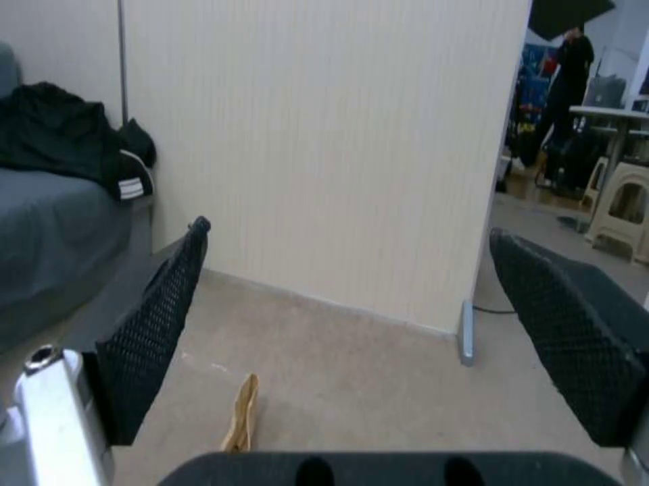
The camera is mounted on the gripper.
> Note to self: check how much farther the spot at pixel 266,212 is from the camera than the spot at pixel 89,212. I need it in cm. A rough figure will do. Tell me briefly.
Roughly 26cm.
> how far away is the spot at pixel 629,196 from the camera in this shot
I need it in cm. A rough figure will do. Tell me briefly.
It's 227cm away.
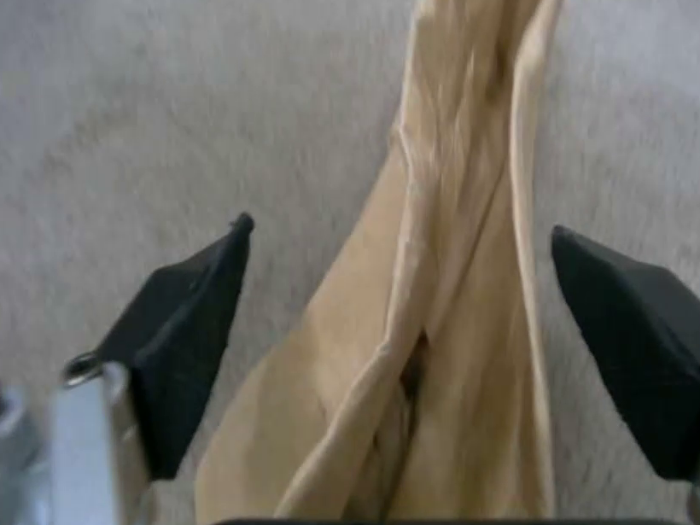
> how far away is the spot at pixel 620,94 from the camera in this shot
I need it in cm. A rough figure will do. Tell me briefly.
It's 20cm away.
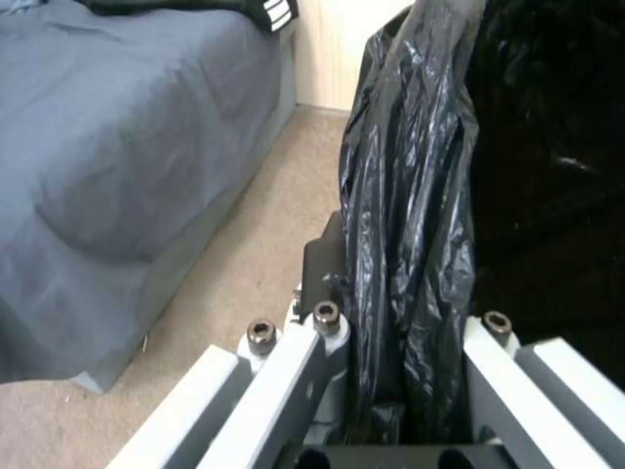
> how far away is the spot at pixel 59,128 from the camera in this shot
I need it in cm. A rough figure will do. Tell me briefly.
It's 37cm away.
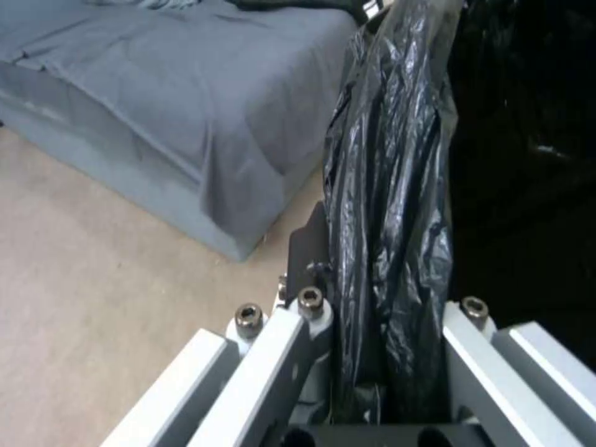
> how far away is the spot at pixel 171,203 from the camera in this shot
I need it in cm. A rough figure will do. Tell me briefly.
It's 73cm away.
